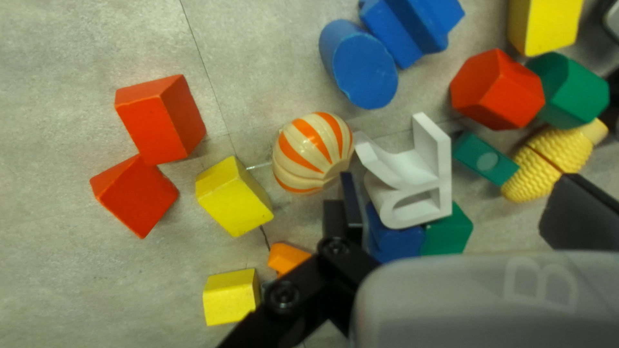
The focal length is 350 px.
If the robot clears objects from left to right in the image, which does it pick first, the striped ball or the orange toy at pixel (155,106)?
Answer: the orange toy
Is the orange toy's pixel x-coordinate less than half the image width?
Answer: yes
